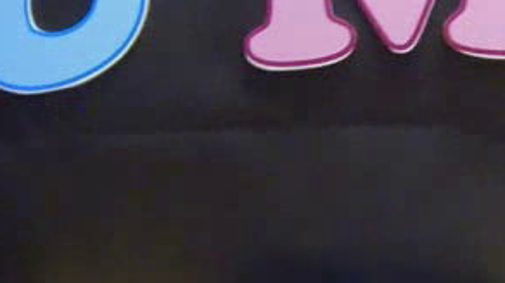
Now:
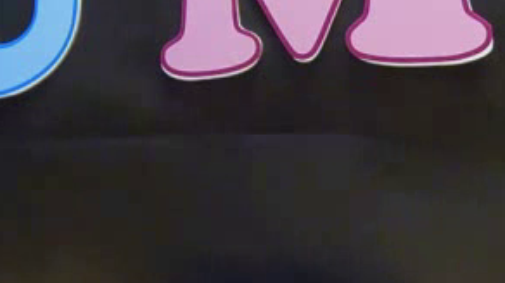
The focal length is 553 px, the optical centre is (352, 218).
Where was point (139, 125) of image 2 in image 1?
[211, 118]
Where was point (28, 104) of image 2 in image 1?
[85, 97]
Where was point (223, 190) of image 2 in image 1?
[311, 186]
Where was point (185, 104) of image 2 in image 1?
[263, 96]
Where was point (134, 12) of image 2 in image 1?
[207, 0]
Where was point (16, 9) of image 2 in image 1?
out of view
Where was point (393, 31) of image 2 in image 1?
[491, 24]
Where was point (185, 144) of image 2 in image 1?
[270, 137]
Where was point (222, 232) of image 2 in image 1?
[308, 229]
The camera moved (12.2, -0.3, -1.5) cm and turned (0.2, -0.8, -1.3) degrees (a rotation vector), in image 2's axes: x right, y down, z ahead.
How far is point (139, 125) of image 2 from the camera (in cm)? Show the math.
Match in image 1: (211, 118)
Lens distortion: too large to triangulate
Estimated depth ≈ 66.3 cm
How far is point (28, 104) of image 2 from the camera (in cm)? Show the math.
Match in image 1: (85, 97)
Lens distortion: too large to triangulate
Estimated depth ≈ 66.9 cm
